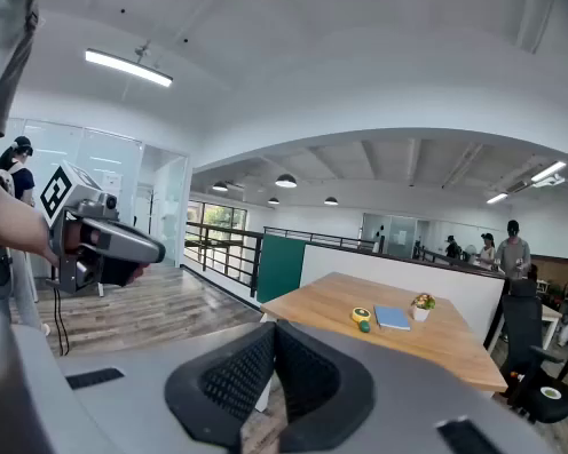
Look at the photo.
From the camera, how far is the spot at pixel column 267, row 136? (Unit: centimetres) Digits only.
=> 227.2
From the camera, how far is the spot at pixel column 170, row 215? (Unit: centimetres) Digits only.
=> 354.0
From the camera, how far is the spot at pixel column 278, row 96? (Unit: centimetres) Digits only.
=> 222.5
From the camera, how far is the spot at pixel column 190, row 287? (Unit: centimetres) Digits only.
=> 245.9
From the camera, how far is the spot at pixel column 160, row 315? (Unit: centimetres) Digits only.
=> 155.9
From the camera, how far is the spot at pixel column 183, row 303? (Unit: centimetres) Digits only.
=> 192.8
